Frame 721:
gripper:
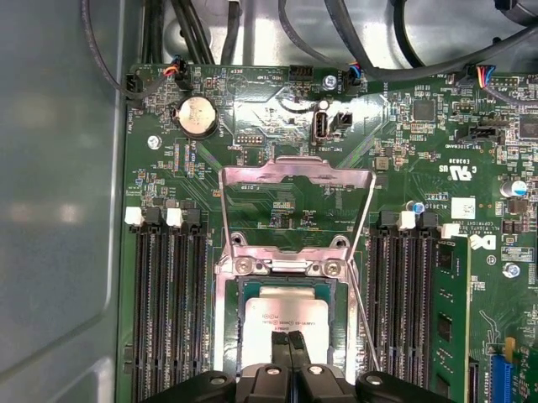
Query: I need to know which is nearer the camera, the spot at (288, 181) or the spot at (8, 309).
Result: spot at (8, 309)
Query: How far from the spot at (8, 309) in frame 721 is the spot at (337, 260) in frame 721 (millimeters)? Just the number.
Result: 139
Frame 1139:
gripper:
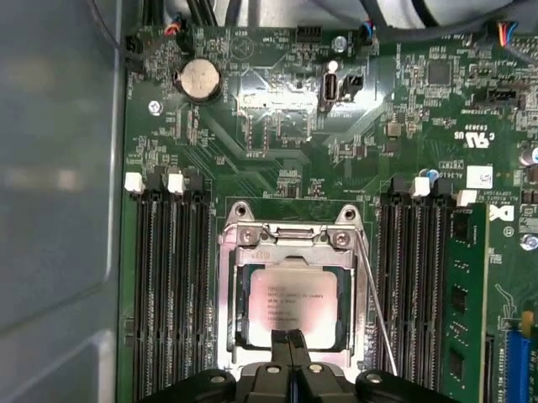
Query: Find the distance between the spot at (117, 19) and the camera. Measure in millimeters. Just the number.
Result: 165
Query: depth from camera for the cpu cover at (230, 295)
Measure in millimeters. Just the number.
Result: 170
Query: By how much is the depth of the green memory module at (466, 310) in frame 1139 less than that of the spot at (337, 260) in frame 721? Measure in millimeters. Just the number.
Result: 28
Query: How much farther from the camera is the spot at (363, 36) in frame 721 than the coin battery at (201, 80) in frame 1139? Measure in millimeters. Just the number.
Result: 28
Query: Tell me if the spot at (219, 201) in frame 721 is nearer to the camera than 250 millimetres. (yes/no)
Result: Yes.
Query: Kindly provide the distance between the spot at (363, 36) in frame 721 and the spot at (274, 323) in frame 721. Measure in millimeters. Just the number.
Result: 171
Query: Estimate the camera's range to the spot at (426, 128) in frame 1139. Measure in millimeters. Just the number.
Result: 170
